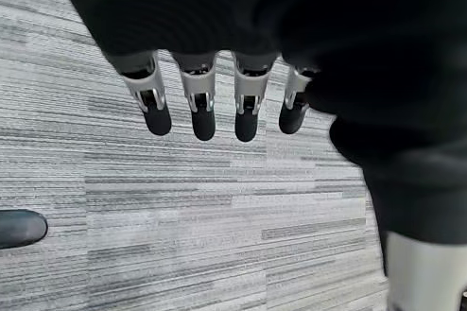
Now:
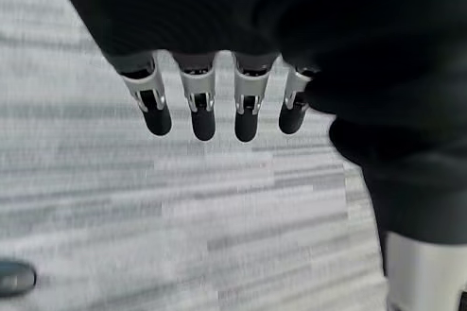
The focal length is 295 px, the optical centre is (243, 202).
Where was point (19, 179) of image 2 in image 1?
[137, 164]
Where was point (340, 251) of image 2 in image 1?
[357, 251]
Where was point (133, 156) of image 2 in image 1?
[217, 154]
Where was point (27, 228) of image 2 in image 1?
[139, 205]
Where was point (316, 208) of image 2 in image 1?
[343, 212]
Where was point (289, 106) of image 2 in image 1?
on the gripper
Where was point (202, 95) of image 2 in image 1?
on the gripper
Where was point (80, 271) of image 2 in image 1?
[172, 244]
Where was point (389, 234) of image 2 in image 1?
on the gripper
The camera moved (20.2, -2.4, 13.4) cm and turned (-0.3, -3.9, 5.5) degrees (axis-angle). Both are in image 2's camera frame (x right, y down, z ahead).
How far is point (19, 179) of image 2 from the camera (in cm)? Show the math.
Match in image 1: (137, 164)
Lens distortion: small
Corrected for the turn = (137, 164) rotated by (0.3, 3.9, -5.5) degrees = (156, 172)
Shift in x = 156 − 19 = 137 px
Pixels from centre = 156 − 243 = -87 px
Depth = (focal length × move right − pixels from centre × move ahead) ÷ shift = (295 × 20.2 − (-87) × 13.4) ÷ 137 = (5959 − (-1165.8)) ÷ 137 = 7124.8 ÷ 137 = 52.0 cm
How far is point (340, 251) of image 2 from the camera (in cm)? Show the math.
Match in image 1: (357, 251)
Lens distortion: small
Corrected for the turn = (357, 251) rotated by (0.3, 3.9, -5.5) degrees = (385, 238)
Shift in x = 385 − 340 = 45 px
Pixels from centre = 385 − 243 = 142 px
Depth = (focal length × move right − pixels from centre × move ahead) ÷ shift = (295 × 20.2 − 142 × 13.4) ÷ 45 = (5959 − 1902.8) ÷ 45 = 4056.2 ÷ 45 = 90.1 cm
